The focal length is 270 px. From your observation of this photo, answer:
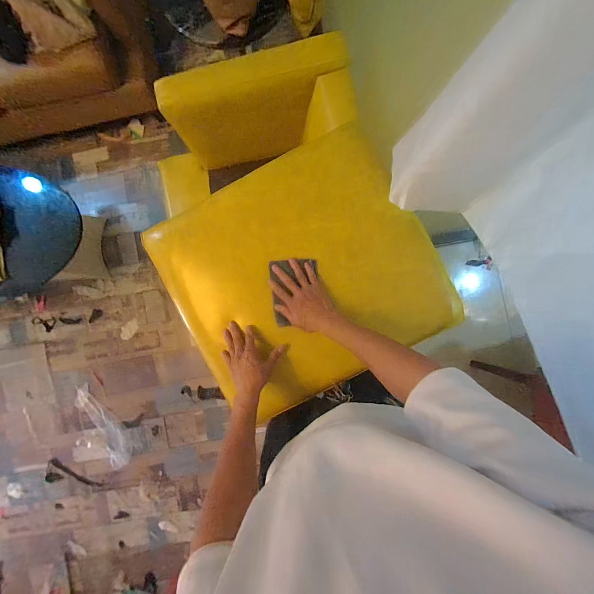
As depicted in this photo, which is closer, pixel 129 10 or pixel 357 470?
pixel 357 470

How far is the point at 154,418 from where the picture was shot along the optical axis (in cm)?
149.6

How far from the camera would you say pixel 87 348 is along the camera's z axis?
1.585m

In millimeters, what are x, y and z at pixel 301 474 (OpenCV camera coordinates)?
(6, 216, 326)

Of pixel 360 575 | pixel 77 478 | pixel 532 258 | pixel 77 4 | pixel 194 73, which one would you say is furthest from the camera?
pixel 77 478

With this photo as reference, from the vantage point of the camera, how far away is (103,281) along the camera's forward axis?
1536 mm

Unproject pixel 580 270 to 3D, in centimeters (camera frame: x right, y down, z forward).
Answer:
(46.5, -4.3, 43.8)

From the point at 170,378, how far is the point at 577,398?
5.381ft

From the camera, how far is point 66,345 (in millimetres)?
1571

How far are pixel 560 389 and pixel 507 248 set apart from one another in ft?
0.959

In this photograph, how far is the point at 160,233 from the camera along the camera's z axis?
686mm

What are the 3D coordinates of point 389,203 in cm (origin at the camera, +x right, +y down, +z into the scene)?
(21.5, -21.9, 62.3)

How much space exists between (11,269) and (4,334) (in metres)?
0.516

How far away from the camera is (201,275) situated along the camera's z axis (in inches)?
26.19

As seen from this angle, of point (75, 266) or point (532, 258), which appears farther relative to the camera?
point (75, 266)

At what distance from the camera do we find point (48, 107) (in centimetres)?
137.3

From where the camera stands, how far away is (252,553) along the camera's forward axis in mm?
281

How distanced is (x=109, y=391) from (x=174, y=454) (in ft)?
1.673

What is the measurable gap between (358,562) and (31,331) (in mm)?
2046

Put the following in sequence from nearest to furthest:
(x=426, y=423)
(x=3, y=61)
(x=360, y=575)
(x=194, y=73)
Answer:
(x=360, y=575), (x=426, y=423), (x=194, y=73), (x=3, y=61)

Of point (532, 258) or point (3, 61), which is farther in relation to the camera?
point (3, 61)

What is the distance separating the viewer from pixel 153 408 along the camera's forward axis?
1512 millimetres

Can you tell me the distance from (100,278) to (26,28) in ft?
3.504
